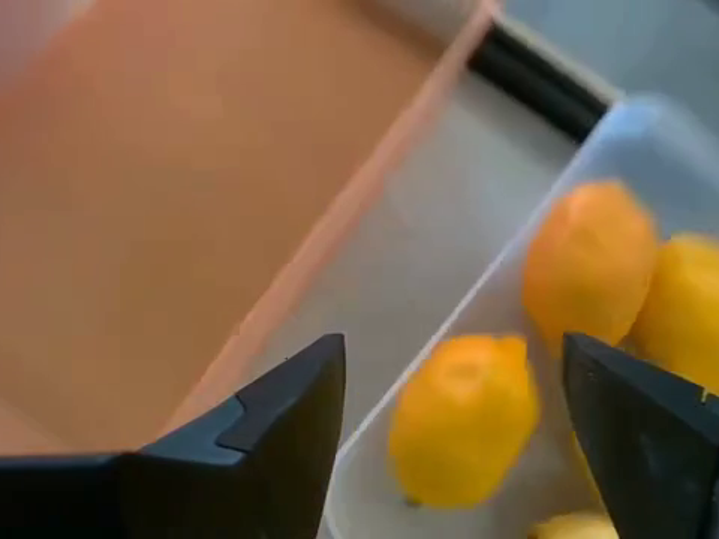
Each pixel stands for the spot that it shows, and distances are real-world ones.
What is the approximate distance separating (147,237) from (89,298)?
0.034 metres

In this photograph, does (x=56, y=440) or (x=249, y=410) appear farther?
(x=56, y=440)

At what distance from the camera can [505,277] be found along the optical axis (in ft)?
0.724

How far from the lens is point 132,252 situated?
0.734 ft

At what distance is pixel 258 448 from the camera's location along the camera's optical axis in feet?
0.203

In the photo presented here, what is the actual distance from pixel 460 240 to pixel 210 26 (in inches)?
6.38

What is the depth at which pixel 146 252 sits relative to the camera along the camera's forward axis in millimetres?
224

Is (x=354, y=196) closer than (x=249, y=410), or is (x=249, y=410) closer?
(x=249, y=410)

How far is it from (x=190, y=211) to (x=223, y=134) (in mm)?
40

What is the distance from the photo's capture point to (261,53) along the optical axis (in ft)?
0.806

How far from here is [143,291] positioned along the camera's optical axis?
220 millimetres

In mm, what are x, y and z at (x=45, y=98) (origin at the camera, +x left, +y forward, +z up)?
(142, 238, 78)

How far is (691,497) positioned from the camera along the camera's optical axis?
0.195 feet

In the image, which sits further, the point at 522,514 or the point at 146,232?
the point at 146,232

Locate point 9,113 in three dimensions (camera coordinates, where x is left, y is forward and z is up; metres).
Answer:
(0.156, 0.236, 0.070)

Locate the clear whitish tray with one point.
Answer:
[632,165]

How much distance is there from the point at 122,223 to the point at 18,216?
0.139ft

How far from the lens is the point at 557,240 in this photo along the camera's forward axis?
182 millimetres
